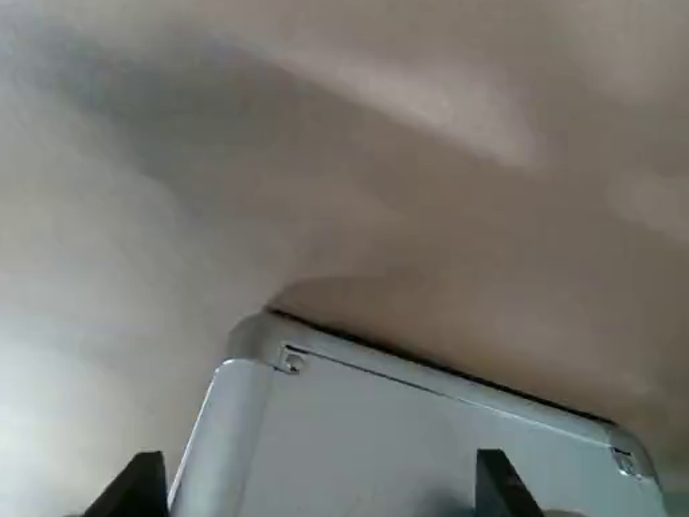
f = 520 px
Q1. Please tell me the depth of the spot at (406, 516) as seen from the camera. (Unit: centimetres) Leave out the unit.
A1. 13.9

Q2. In terms of depth, which comes first from the camera: the spot at (360, 18) or the spot at (481, 439)?
A2. spot at (360, 18)

Q3. quick q: the spot at (343, 474) under 10cm from the cam?
A3. No

Q4. If I'm looking through this camera, how far away is the spot at (30, 109)? (Unit: centimetres) Leave out the unit.
A4. 13.5

